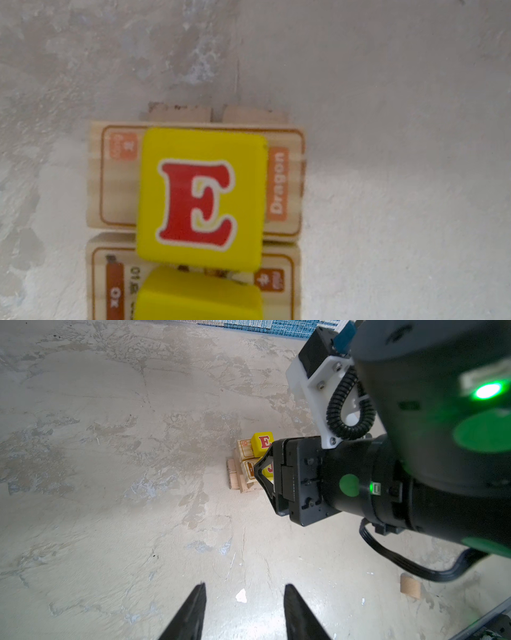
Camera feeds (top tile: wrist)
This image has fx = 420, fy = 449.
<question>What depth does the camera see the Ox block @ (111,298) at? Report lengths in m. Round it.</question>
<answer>around 0.11 metres</answer>
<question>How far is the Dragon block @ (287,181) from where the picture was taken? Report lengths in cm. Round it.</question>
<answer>around 11 centimetres</answer>
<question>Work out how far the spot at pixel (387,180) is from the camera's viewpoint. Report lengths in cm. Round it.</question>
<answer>around 19 centimetres</answer>
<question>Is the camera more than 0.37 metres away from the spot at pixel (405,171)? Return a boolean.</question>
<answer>false</answer>
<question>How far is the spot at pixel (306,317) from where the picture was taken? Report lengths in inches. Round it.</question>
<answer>around 7 inches</answer>
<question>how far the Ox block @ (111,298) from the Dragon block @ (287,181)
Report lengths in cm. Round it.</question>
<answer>around 6 centimetres</answer>
